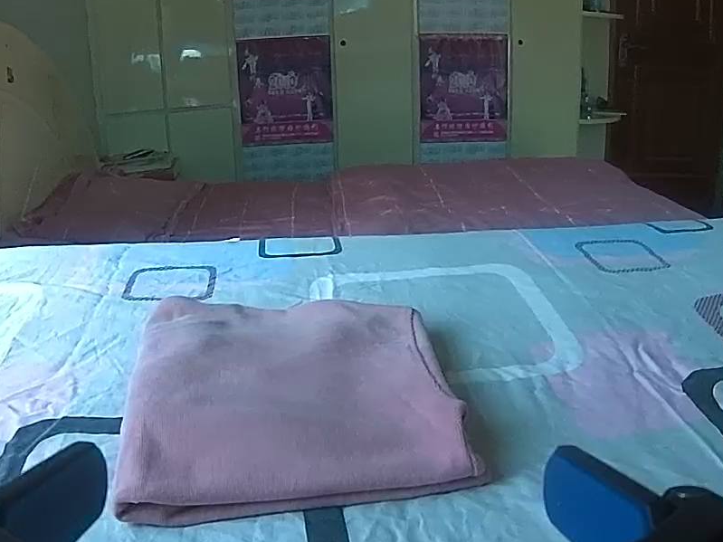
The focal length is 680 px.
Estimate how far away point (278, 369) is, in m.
0.519
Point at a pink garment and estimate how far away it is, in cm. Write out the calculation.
Position in the image: (291, 409)
Edge pixels: (125, 413), (465, 413)
Apparent size = 465 − 125 = 340 px
Physical size ≈ 23.7 cm
Distance from the camera = focal length × physical size ÷ apparent size = 680 × 23.7 ÷ 340 = 47.4 cm
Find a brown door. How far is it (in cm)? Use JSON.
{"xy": [671, 20], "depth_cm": 303.5}
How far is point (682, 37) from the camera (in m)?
3.074
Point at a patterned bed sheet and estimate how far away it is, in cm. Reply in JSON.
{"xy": [617, 328], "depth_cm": 62.9}
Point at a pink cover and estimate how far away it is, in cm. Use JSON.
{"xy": [391, 201], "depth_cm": 184.2}
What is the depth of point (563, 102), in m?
2.768
